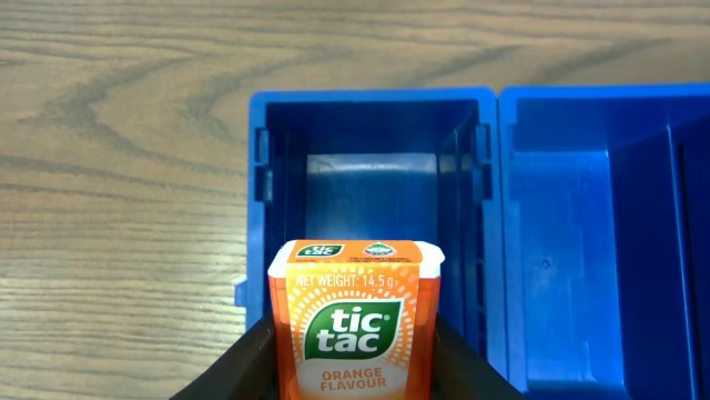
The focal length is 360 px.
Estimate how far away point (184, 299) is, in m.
0.22
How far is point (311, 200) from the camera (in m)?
0.22
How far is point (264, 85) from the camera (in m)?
0.23
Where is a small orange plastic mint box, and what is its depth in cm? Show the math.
Position in the image: (353, 287)
Edges: (275, 320), (434, 320)
Apparent size = 434 − 275 = 159 px
Actual size ≈ 3.5 cm
Depth = focal length × actual size / apparent size = 360 × 3.5 / 159 = 7.9 cm
